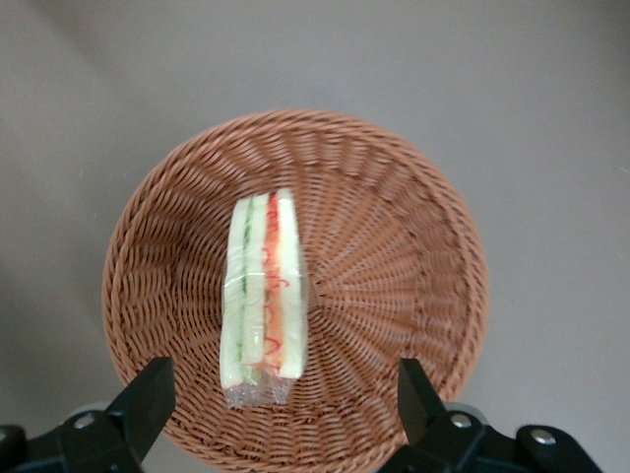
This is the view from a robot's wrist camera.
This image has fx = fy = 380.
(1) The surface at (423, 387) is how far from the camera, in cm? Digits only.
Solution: 12.3
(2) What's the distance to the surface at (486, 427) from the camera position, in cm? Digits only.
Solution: 10.3
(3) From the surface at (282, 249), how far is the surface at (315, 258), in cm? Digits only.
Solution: 6.6
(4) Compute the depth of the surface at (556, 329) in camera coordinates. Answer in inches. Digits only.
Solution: 14.5
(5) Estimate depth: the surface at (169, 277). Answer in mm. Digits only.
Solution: 323
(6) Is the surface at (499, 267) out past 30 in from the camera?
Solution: No
